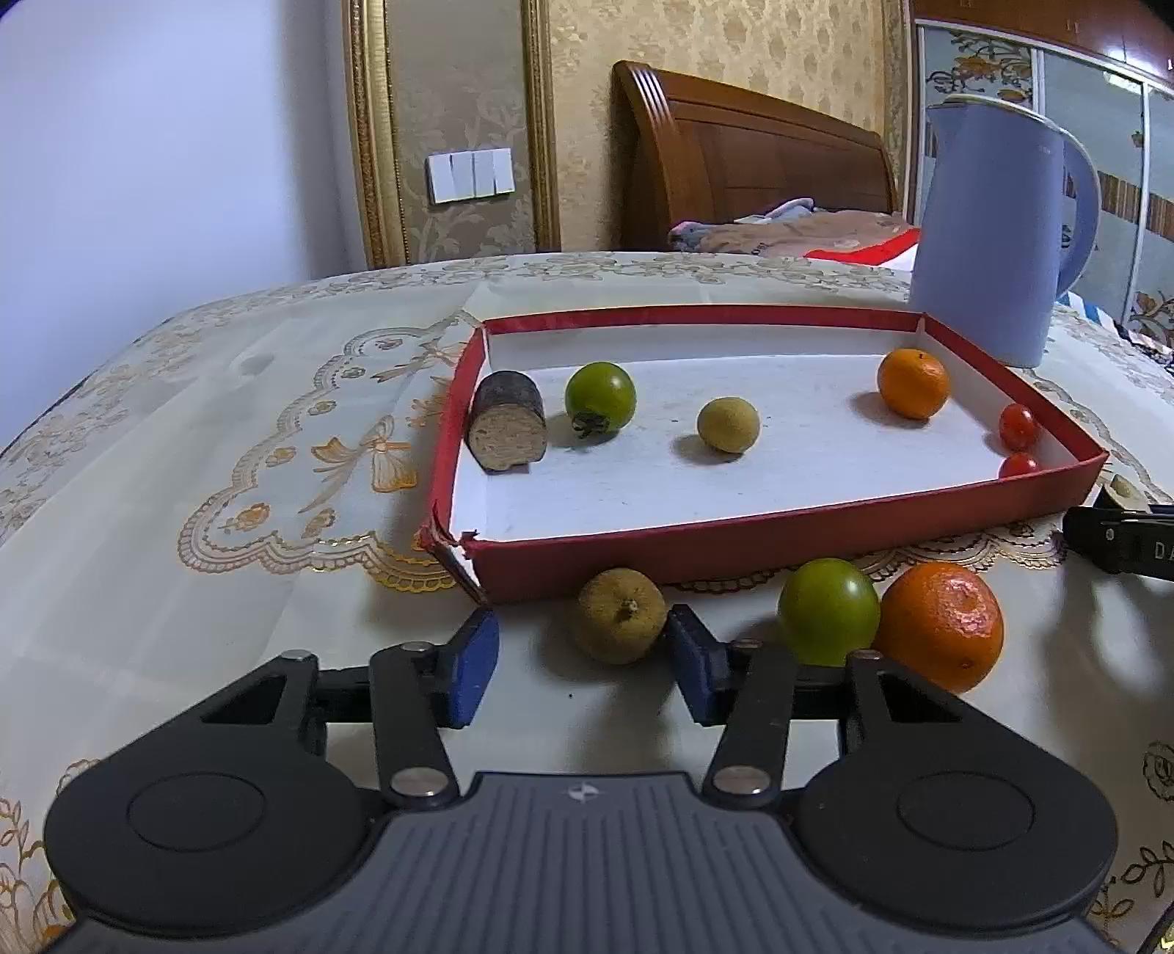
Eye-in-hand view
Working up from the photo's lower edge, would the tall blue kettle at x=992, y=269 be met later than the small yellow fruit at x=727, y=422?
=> yes
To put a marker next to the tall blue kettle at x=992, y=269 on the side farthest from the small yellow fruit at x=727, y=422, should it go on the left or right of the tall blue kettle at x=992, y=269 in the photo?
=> right
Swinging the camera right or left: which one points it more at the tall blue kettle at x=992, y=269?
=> right
